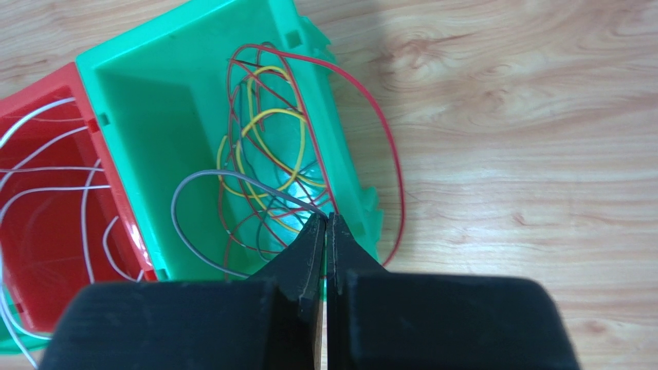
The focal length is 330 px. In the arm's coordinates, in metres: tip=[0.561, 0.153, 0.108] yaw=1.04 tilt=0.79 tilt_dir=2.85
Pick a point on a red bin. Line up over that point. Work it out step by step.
Red bin: at (46, 254)
Where the gripper would land: (353, 194)
Offset right in the image ≈ -0.215 m
Offset up in the image ≈ -0.043 m
Image right, in the arm's axes = (cos(yaw), sin(yaw)) = (cos(1.04), sin(1.04)) = (0.506, 0.862)
Image up, in the arm's axes = (-sin(yaw), cos(yaw)) = (-0.862, 0.506)
Move = offset right · image right + offset up · image up = -0.215 · (0.506, 0.862) + (-0.043) · (-0.862, 0.506) = (-0.072, -0.207) m
Goal = tip + move = (0.561, 0.153) + (-0.072, -0.207) = (0.489, -0.054) m
Distance to move = √((-0.072)² + (-0.207)²) = 0.219 m
Already lined up (within 0.02 m)? 0.219 ≥ 0.02, so no
